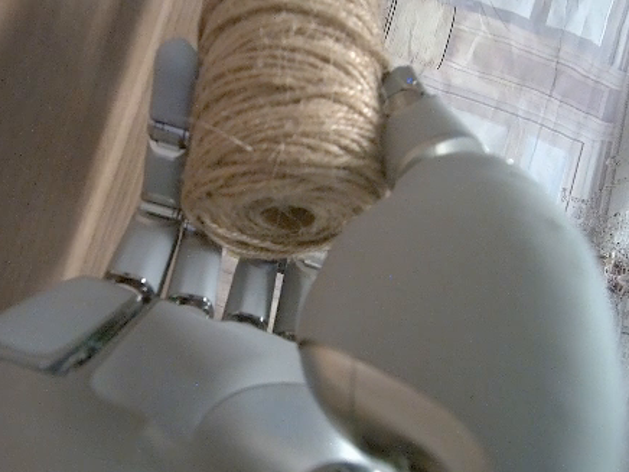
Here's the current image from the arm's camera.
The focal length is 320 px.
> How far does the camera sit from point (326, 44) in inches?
3.6 in
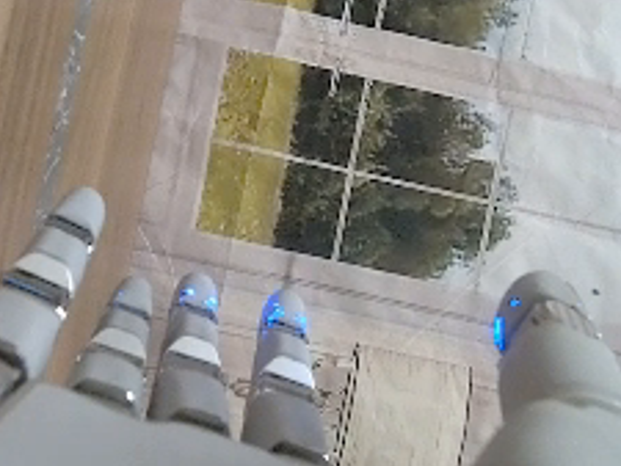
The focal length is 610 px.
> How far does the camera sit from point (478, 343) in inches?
22.0 in
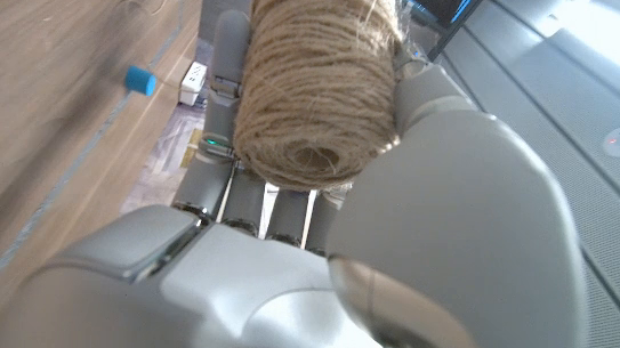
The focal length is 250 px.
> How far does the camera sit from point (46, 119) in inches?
11.1 in
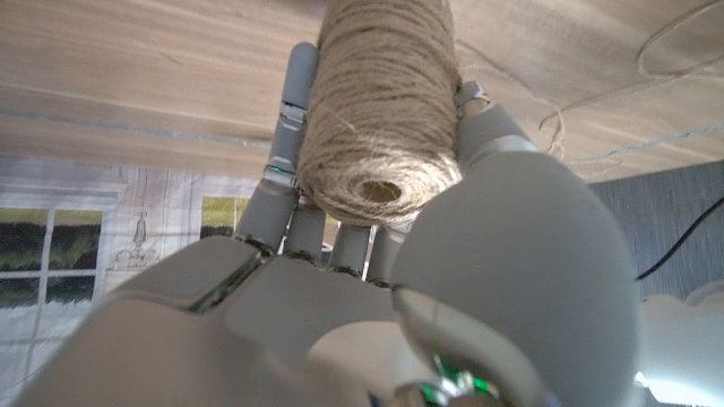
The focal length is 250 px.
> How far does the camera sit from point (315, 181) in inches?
3.7 in
